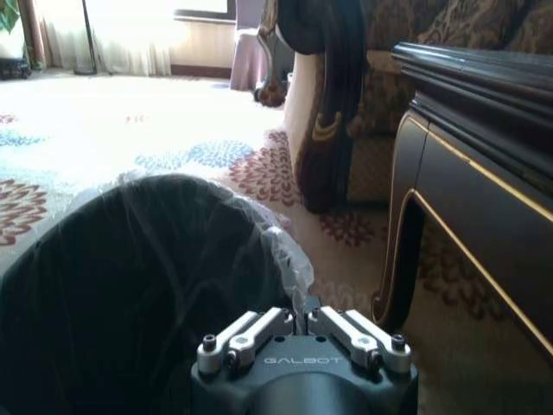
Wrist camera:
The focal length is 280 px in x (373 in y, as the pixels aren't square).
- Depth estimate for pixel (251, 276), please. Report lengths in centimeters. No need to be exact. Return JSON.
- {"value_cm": 24}
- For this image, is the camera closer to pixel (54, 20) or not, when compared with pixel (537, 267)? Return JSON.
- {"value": false}
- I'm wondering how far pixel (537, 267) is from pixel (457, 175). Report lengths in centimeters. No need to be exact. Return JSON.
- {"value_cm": 16}
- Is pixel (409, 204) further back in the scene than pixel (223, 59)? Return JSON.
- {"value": false}
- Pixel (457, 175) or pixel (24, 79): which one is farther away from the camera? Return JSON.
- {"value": "pixel (24, 79)"}
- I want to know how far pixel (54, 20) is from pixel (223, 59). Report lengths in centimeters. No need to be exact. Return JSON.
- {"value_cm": 183}
